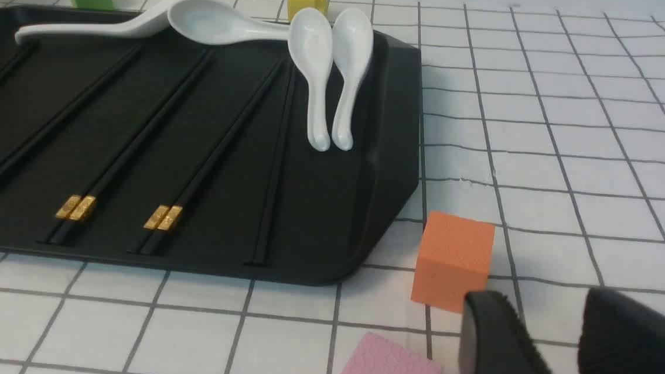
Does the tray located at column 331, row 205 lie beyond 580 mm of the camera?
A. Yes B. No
B
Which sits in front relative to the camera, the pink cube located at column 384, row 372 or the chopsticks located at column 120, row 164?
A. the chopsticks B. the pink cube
B
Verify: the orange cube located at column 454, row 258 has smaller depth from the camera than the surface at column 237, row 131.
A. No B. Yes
B
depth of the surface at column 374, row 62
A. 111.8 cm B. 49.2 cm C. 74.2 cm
B
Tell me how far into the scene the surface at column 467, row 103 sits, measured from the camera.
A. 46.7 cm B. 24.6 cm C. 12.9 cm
A
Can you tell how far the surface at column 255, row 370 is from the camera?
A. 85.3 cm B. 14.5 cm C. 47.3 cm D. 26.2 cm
D
